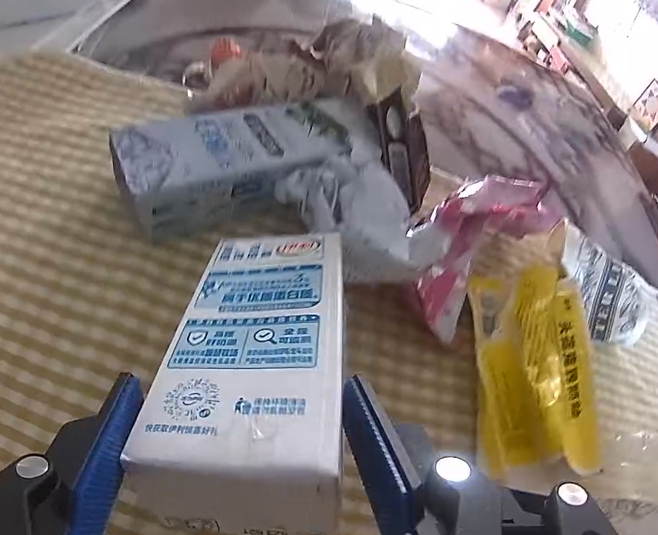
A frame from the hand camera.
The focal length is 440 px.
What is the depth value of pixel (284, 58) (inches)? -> 8.9 inches.
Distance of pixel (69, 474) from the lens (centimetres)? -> 6.4 centimetres.
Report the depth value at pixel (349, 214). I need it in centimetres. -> 18.9 centimetres.
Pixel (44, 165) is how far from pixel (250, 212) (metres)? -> 0.123 metres.
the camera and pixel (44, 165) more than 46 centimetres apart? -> No.
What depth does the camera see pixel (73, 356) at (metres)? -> 0.155 metres.
